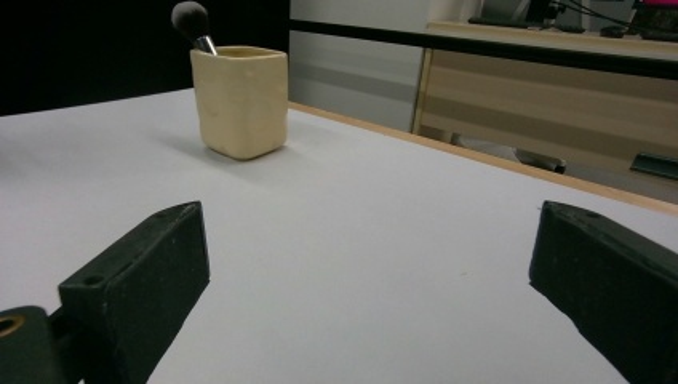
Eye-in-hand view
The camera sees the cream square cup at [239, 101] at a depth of 354 millimetres.
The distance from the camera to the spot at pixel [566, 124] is 1266 millimetres.
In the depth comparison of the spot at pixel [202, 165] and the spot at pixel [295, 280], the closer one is the spot at pixel [295, 280].
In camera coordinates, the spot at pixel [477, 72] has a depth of 1378 millimetres.
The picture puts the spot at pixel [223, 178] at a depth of 350 millimetres.
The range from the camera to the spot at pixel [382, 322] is 203 millimetres.
